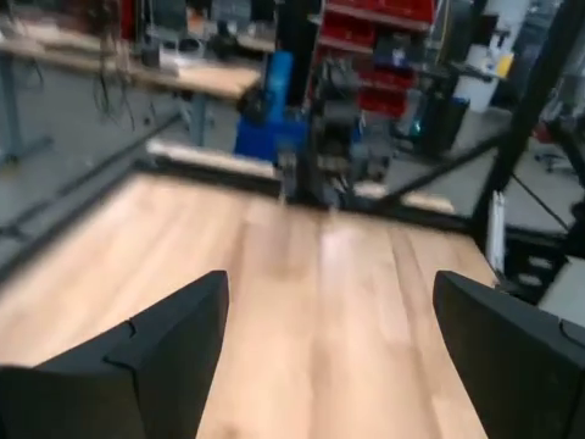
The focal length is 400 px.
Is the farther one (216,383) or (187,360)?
(216,383)

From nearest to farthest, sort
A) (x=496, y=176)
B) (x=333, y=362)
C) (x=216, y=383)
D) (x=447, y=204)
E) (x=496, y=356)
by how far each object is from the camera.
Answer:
(x=496, y=356)
(x=216, y=383)
(x=333, y=362)
(x=496, y=176)
(x=447, y=204)

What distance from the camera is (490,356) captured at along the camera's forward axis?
0.080m

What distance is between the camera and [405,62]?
3.783 metres

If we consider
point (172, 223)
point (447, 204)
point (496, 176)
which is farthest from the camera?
point (447, 204)

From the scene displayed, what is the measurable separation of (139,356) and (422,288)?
62.4cm

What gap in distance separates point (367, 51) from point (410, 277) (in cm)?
361.6

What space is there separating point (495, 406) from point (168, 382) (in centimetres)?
6.5

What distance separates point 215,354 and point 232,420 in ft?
1.078

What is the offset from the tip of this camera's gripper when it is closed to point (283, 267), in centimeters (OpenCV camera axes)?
(-2.6, 5.5, 51.0)

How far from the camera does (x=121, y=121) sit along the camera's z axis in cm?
335.2

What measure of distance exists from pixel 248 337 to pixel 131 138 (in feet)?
9.875

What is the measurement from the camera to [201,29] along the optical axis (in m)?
3.041

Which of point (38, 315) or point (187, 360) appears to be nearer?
point (187, 360)

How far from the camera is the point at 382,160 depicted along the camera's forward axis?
0.627 meters

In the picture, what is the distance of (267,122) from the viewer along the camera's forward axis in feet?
8.271

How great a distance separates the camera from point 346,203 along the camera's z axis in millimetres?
831

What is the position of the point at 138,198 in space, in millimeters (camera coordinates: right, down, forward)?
(-283, -39, 727)

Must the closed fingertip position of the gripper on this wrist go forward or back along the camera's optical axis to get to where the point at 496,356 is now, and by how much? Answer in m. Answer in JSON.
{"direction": "back", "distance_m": 0.031}

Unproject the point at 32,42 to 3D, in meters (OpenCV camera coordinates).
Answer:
(-1.291, -0.880, 1.965)

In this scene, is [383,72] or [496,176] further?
[383,72]

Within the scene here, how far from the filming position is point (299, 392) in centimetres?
42.1

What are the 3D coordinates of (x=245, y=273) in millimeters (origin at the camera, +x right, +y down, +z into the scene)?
(-70, 81, 590)

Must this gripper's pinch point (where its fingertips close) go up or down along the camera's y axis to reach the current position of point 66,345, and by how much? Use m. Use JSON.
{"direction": "down", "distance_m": 0.115}

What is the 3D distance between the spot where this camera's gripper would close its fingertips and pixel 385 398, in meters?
0.380

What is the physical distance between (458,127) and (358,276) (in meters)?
3.659

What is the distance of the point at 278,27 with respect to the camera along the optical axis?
3701 mm
